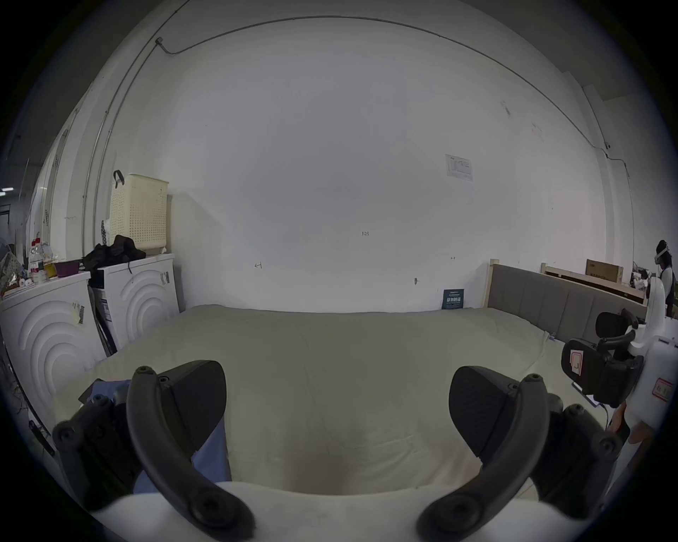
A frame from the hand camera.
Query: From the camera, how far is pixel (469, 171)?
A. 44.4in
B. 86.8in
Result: A
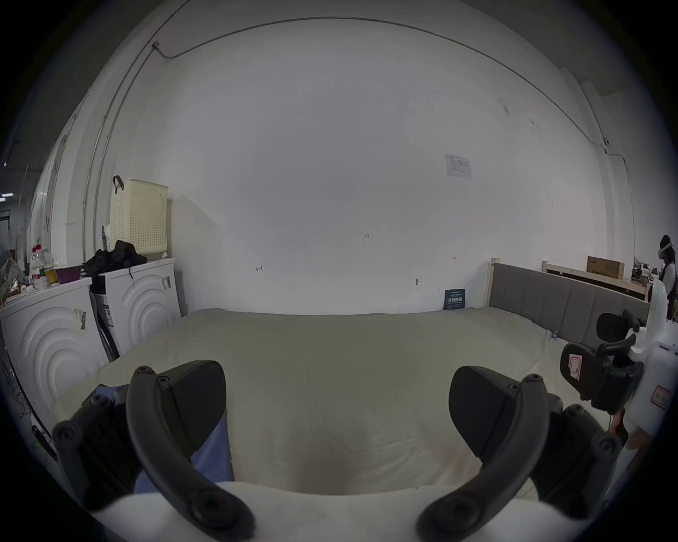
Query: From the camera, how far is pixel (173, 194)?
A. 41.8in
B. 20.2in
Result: A
